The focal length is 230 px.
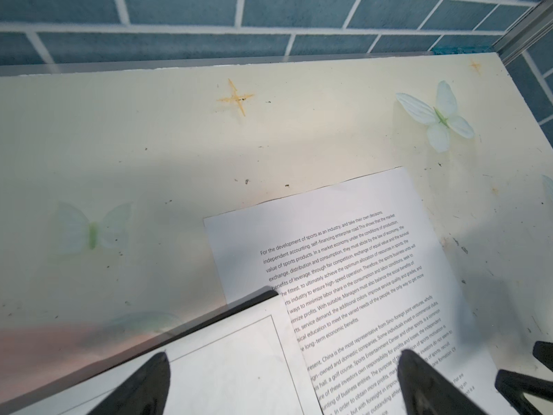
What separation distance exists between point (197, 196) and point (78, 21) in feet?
0.47

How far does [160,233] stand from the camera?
16.1 cm

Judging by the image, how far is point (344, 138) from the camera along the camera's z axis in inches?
9.37

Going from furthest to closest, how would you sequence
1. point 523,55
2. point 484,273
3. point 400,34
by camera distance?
1. point 523,55
2. point 400,34
3. point 484,273

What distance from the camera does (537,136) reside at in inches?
14.00

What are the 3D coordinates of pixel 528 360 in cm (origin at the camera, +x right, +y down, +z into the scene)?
(25.6, 14.4, 21.7)

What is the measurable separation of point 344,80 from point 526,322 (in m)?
0.31

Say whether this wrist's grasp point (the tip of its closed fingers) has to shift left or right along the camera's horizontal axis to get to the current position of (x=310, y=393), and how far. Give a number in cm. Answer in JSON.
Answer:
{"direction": "right", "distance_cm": 2.3}

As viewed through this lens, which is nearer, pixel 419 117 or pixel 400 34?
pixel 419 117

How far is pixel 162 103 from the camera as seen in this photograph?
0.635ft

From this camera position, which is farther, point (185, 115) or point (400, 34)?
point (400, 34)

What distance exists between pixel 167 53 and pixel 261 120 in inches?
4.13

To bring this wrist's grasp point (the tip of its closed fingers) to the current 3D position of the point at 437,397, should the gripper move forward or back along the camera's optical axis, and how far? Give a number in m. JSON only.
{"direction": "back", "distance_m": 0.031}

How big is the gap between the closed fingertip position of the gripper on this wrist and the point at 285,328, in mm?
74

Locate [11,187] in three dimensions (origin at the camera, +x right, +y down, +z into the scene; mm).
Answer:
(-162, -11, 147)

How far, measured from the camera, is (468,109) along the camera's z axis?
1.049 ft

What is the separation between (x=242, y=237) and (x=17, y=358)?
0.14 metres

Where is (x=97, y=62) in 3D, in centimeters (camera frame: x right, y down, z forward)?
(-14.9, -11.3, 20.6)

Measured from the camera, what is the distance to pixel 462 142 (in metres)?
0.29

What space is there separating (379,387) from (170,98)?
0.27 m

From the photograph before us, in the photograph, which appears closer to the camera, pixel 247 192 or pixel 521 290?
pixel 247 192

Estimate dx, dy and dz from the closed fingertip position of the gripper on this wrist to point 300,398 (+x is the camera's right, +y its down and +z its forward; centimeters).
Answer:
(1.5, 6.5, 5.9)

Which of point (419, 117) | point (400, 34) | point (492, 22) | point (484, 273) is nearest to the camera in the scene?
point (484, 273)

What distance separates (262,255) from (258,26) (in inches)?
8.12

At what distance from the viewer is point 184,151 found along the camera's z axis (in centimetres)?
18.5

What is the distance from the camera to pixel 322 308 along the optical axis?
0.17 meters

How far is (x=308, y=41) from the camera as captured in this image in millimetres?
274
